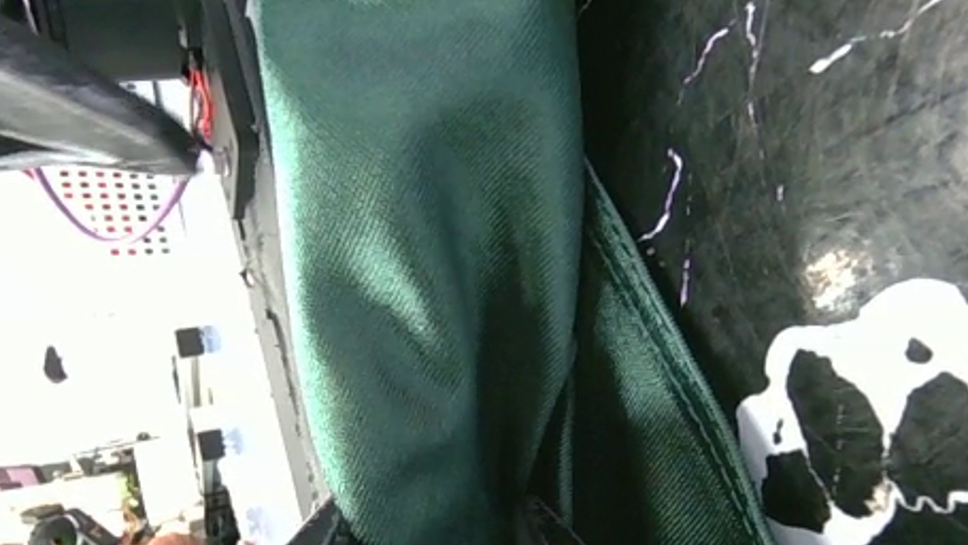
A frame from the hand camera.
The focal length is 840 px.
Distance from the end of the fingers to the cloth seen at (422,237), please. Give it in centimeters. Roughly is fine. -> Around 5 cm
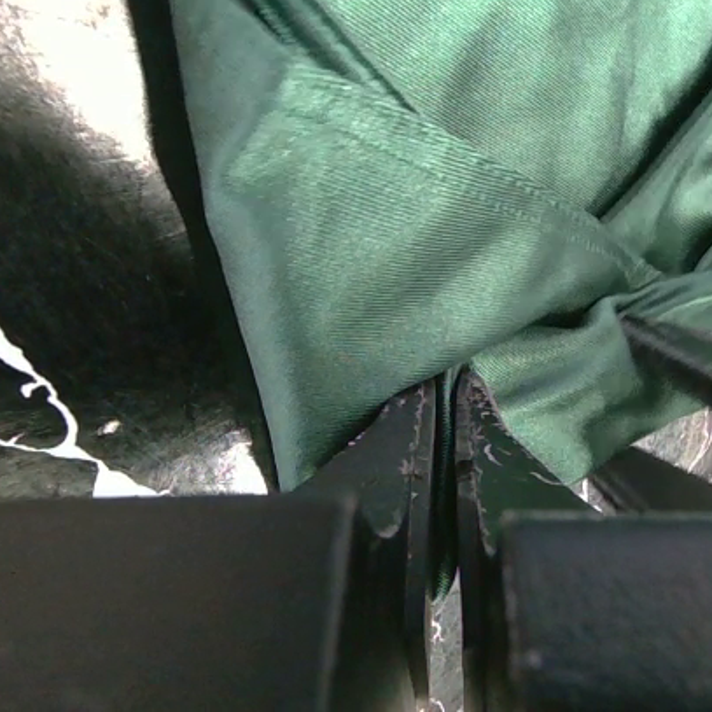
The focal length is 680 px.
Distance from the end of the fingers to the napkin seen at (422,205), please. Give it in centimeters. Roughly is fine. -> Around 4 cm
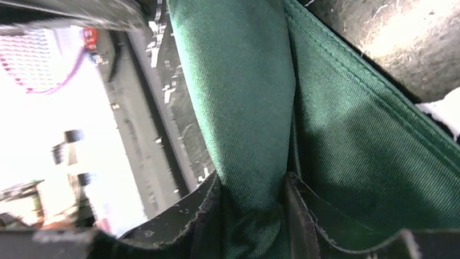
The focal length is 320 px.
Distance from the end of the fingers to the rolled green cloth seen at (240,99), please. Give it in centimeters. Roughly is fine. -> Around 4 cm
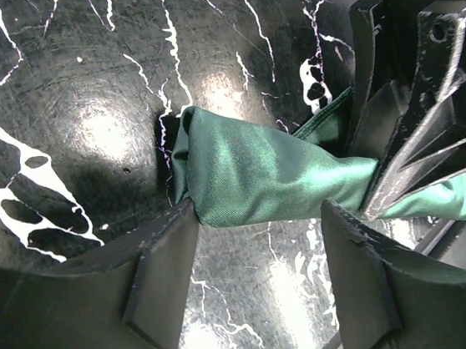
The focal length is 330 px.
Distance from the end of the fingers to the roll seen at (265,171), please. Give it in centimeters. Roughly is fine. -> Around 2 cm
